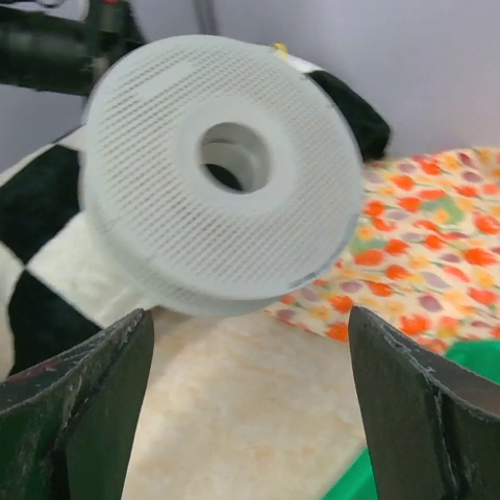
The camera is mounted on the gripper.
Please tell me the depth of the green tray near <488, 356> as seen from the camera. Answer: 47.4 cm
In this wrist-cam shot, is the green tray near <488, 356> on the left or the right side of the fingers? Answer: right
